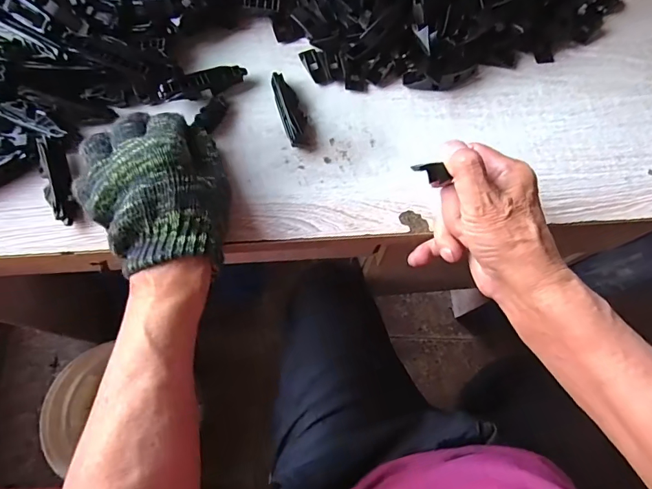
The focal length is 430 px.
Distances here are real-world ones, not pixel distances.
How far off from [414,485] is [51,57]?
47.2 cm

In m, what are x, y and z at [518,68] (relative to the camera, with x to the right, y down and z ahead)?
(0.197, -0.180, 0.437)

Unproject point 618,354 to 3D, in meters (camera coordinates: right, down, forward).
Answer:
(0.184, 0.069, 0.268)

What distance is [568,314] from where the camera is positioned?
281 millimetres

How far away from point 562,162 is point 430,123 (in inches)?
5.13

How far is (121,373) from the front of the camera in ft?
0.989

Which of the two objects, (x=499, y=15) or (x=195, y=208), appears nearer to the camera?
(x=195, y=208)

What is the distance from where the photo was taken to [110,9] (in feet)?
1.293

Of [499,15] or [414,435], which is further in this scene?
[414,435]

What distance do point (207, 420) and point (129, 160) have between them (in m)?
1.011

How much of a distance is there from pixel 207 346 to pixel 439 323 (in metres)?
0.622

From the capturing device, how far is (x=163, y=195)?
0.310 meters

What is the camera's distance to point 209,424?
3.785 feet

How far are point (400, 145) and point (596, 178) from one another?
187mm

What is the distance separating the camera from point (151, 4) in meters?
0.387

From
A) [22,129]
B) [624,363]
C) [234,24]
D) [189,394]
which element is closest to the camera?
[624,363]

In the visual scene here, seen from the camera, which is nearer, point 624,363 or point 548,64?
point 624,363

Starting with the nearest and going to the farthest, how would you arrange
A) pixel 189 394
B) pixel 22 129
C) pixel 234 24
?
pixel 189 394, pixel 22 129, pixel 234 24

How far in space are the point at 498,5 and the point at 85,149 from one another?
0.389 metres

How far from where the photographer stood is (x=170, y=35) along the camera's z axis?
1.332ft

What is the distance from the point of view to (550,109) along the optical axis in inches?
16.60

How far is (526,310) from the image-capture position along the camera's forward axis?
30.1 centimetres

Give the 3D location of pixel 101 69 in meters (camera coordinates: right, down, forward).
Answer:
(-0.199, -0.156, 0.380)
